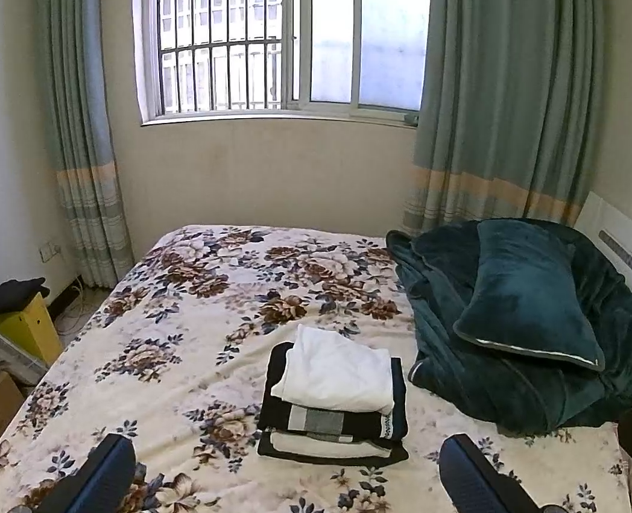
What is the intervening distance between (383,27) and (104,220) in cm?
172.1

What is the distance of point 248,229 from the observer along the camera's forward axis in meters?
1.606

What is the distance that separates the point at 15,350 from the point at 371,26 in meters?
2.130

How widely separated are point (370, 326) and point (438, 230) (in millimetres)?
497

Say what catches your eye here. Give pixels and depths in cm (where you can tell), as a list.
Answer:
- barred window (282, 21)
- heaped dark green blanket (578, 383): 70.3 cm
- matching pillow (526, 304): 81.1 cm
- yellow bin (31, 325): 119.7 cm

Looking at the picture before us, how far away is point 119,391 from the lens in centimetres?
77.3

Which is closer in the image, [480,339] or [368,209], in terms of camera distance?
[480,339]

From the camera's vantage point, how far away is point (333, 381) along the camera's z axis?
68.2 centimetres

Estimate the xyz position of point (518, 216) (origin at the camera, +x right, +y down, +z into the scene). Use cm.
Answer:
(96.2, -22.7, 158.3)

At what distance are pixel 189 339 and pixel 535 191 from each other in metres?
1.585

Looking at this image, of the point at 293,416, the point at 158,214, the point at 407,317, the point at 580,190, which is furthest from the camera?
the point at 158,214

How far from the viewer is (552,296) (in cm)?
82.4

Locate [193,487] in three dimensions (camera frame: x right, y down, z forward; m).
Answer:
(-0.233, 0.433, 0.575)

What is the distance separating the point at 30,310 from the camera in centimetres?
120.5

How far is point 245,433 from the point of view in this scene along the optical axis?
708mm

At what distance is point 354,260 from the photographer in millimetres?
1398

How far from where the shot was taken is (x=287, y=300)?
115.7 centimetres
